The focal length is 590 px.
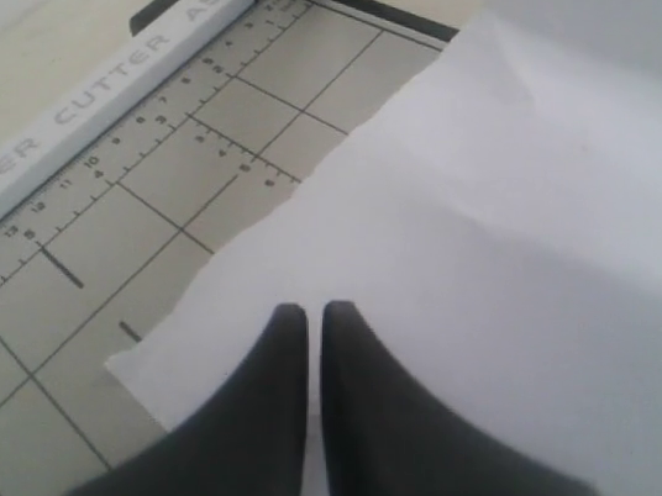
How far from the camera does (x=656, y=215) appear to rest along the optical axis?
5.46 inches

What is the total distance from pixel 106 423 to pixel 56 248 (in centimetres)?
5.5

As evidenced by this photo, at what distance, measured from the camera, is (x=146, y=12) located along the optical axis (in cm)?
21.3

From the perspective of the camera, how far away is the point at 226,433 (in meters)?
0.071

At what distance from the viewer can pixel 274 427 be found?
0.240 feet

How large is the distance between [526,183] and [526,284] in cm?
2.8

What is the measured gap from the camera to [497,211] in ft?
0.476

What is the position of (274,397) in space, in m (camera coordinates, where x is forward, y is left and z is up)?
(0.081, 0.008, -0.020)

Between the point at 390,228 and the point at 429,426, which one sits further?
the point at 390,228

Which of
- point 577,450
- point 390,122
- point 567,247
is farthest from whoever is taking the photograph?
point 390,122

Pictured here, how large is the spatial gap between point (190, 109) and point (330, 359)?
0.379ft

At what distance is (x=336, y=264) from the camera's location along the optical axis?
0.145m

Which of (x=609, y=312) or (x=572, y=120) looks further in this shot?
(x=572, y=120)

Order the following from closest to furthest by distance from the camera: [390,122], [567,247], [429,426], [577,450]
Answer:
[429,426] < [577,450] < [567,247] < [390,122]

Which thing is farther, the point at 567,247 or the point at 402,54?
the point at 402,54

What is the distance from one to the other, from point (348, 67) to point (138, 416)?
0.375 ft

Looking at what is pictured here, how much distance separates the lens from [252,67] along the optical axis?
187 millimetres

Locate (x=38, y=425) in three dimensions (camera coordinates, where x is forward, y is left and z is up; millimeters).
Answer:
(139, 67, -41)

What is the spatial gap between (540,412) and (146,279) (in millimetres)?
97

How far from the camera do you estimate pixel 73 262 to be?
16.0cm

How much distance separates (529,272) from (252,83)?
0.333 feet

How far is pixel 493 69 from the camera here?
6.62 inches

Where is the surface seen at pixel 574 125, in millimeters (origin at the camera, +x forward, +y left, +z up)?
(154, -62, 32)
